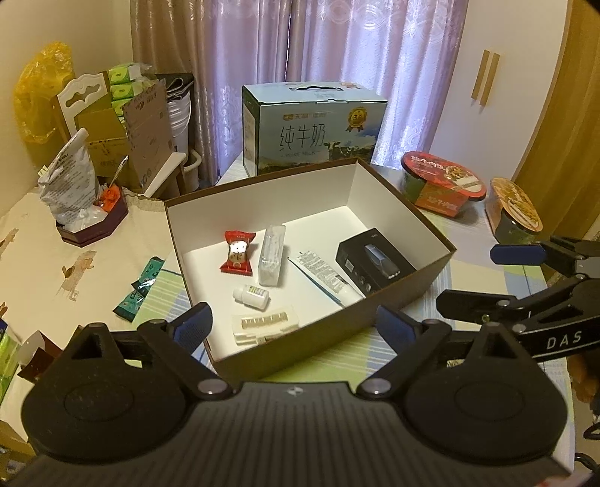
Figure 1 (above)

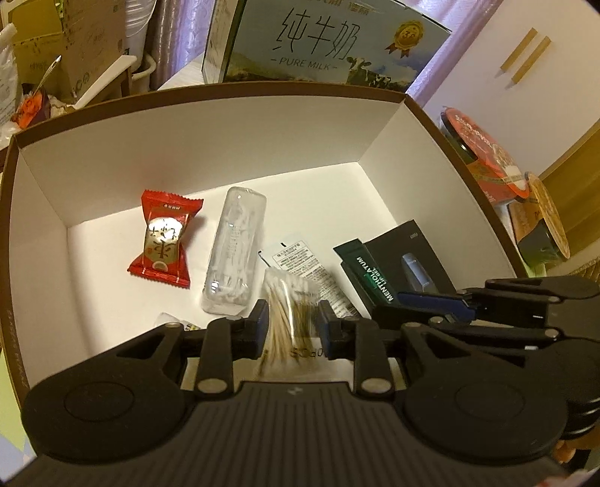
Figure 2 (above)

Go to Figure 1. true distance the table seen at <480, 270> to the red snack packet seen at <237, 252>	47 centimeters
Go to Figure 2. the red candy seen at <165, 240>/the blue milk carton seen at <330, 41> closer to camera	The red candy
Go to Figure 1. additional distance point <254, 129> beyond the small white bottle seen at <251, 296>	9 centimeters
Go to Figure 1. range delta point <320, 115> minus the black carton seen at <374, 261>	6 centimeters
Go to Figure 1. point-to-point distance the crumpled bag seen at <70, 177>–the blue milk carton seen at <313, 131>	90 centimeters
